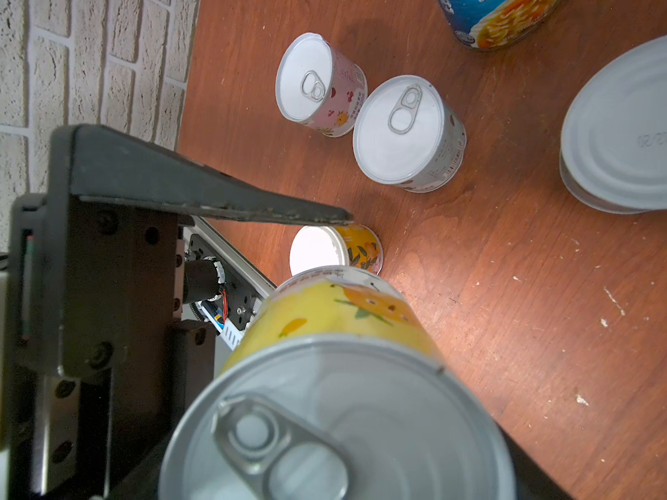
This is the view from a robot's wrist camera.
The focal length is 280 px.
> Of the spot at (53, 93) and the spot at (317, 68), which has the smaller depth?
spot at (317, 68)
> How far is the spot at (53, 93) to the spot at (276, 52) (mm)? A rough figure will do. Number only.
399
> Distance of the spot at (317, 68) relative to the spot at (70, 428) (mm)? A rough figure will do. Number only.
279
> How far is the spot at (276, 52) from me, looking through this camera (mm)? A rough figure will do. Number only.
375
